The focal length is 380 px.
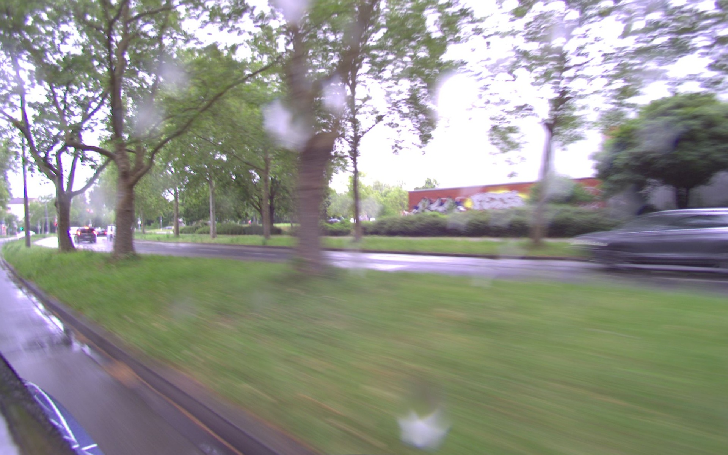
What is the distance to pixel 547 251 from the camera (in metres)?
16.2

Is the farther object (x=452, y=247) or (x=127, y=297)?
(x=452, y=247)

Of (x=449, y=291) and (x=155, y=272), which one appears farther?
(x=155, y=272)

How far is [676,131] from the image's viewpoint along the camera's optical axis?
17836 mm

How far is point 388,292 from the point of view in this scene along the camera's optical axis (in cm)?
737

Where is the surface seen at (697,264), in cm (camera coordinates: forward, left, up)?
(927, -830, -91)

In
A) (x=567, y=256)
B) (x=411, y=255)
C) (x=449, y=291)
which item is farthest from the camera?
(x=411, y=255)

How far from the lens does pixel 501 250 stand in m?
18.7

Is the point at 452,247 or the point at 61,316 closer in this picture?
the point at 61,316

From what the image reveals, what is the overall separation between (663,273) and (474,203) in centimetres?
2302

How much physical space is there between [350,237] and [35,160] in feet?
71.3

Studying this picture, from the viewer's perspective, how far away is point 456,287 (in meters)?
7.84

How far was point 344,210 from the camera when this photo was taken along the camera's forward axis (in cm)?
6266

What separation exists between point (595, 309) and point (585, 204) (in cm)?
2264

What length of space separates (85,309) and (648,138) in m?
24.9

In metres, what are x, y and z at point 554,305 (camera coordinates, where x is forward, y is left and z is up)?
(5.89, -3.06, -1.19)

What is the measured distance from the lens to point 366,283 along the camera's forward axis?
335 inches

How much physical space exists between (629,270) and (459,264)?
6748mm

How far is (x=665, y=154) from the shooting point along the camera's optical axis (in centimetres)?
1846

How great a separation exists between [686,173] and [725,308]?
1767 cm

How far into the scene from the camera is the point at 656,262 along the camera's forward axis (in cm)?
984

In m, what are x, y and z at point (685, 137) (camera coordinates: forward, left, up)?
(17.82, -15.42, 4.09)

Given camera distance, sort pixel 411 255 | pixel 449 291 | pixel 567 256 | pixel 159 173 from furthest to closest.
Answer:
pixel 159 173
pixel 411 255
pixel 567 256
pixel 449 291
